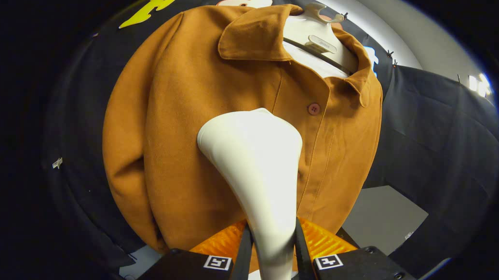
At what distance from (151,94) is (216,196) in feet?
0.469

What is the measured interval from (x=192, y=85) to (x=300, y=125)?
0.413 feet

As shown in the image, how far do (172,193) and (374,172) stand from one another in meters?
1.258

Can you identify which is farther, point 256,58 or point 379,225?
point 379,225

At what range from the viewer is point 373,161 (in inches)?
34.78

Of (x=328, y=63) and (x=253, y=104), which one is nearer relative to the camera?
(x=253, y=104)

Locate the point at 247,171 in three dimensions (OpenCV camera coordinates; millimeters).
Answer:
(-1, 26, 112)

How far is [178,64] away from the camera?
129mm

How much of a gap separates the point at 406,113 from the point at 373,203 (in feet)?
3.085

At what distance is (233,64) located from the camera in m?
0.145

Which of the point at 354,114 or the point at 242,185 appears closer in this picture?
the point at 242,185

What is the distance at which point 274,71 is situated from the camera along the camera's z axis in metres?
0.151

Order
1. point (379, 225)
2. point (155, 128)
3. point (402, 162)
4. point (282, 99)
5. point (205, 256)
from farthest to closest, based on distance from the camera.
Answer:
point (402, 162)
point (379, 225)
point (282, 99)
point (155, 128)
point (205, 256)

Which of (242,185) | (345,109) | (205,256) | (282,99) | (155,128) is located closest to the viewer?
(205,256)

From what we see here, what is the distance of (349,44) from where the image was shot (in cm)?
17.3

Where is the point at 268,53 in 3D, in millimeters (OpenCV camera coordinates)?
(15, -102, 138)

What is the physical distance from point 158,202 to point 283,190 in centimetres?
14.1

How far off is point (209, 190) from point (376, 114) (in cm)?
30.0

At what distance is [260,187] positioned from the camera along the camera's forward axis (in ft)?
0.359

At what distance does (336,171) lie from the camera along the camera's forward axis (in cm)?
20.9

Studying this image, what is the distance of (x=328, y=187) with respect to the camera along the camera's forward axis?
21.3 centimetres

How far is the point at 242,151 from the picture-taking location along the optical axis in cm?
11.5

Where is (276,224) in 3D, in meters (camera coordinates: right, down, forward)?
(0.018, 0.071, 0.100)
